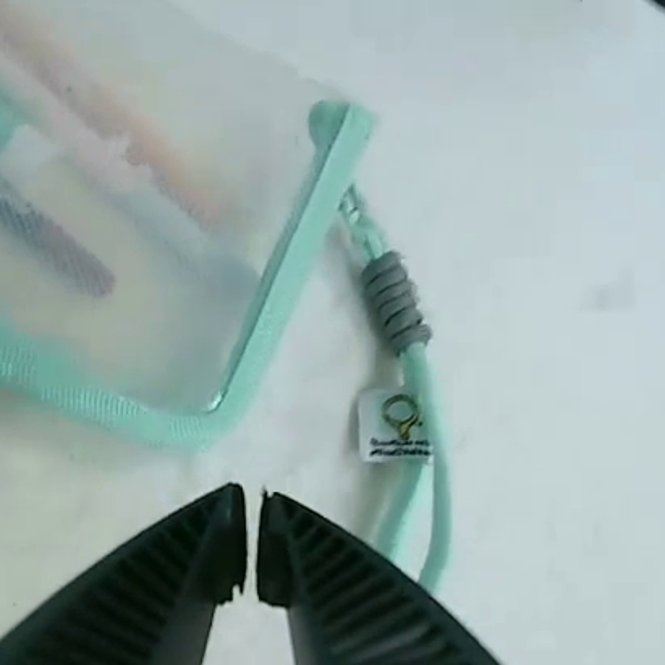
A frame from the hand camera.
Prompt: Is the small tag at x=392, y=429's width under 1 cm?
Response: no

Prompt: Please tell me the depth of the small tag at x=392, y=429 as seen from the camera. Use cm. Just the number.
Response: 24.9

